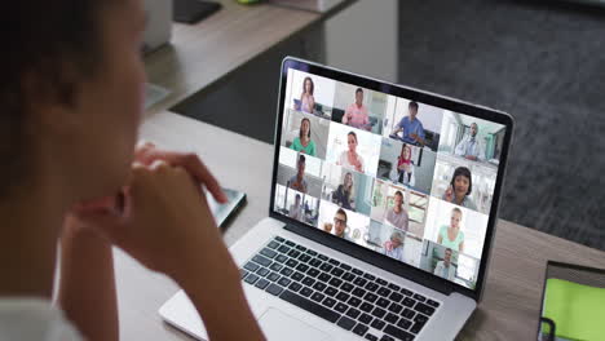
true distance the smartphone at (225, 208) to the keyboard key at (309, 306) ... 0.26 m.
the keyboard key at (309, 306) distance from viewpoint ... 1.34 m.
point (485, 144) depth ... 1.28 m.
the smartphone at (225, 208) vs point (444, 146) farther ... The smartphone at (225, 208).
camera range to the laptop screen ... 1.36 m.
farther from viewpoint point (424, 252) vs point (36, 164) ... Point (424, 252).
